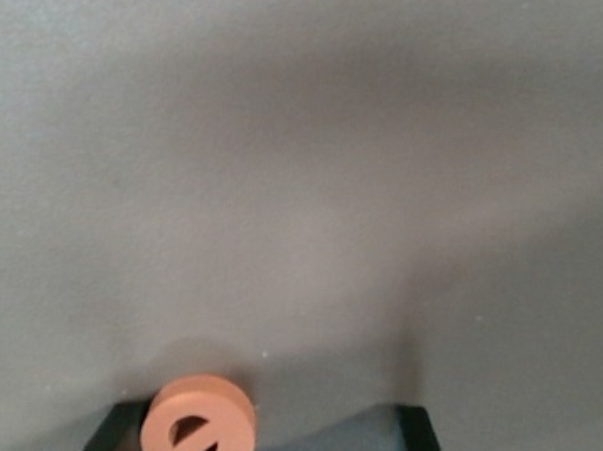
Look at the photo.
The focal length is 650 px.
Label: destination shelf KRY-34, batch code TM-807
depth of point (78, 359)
about 15.0 cm

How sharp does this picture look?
It looks rather soft and slightly blurry.

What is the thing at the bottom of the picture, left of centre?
It is a rounded orange piece with a diagonal bar and openings in it, possibly a letter.

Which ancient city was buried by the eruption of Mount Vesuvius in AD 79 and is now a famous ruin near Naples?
That city was Pompeii.

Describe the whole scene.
A plain grey surface with soft shadows fills most of the view. At the bottom edge, a rounded orange piece with openings in it sits beside a dark gripper finger, and another dark finger is visible further right.

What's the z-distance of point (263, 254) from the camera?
about 14.3 cm

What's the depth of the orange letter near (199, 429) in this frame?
about 14.5 cm

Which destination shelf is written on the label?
The destination shelf is KRY-34.

